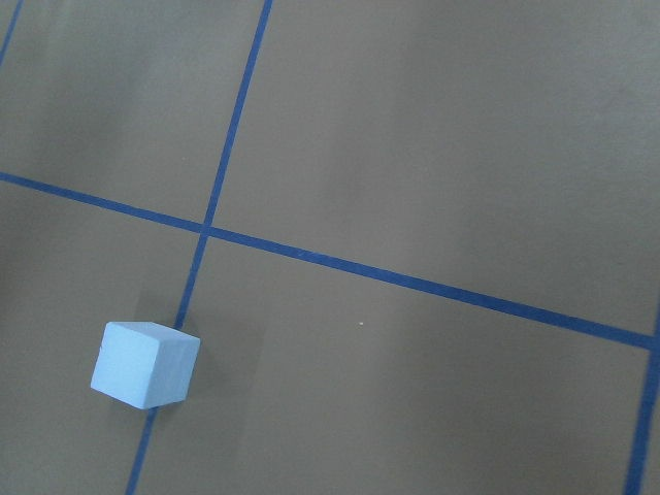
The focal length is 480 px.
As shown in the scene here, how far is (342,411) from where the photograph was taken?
15.81 inches

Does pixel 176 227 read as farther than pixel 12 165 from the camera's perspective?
No

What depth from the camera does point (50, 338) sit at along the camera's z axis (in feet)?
1.712

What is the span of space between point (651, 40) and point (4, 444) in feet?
2.402

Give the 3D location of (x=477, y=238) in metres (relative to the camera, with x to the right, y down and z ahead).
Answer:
(0.120, -0.006, 0.387)

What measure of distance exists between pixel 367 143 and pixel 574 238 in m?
0.189

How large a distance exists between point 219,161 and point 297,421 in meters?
0.262

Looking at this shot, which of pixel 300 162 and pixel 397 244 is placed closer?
pixel 397 244

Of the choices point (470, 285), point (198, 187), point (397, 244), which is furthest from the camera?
point (198, 187)

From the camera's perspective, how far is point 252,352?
439 mm

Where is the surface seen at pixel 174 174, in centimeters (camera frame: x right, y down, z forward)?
(-16.3, -7.4, 49.9)

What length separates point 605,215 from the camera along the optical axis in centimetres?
35.8

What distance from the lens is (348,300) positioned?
416 millimetres

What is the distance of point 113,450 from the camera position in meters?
0.472

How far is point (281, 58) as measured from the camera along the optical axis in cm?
47.7

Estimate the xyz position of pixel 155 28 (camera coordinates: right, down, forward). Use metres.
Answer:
(-0.199, -0.247, 0.540)

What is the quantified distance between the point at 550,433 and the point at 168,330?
13.23 inches

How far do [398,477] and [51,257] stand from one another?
1.443 feet

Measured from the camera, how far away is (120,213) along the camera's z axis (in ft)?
1.691

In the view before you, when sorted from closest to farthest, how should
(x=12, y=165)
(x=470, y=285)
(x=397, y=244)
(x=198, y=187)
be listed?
(x=470, y=285)
(x=397, y=244)
(x=198, y=187)
(x=12, y=165)

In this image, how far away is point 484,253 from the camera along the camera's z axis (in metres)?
0.383

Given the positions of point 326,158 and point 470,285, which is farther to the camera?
point 326,158

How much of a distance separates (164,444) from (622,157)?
0.469m
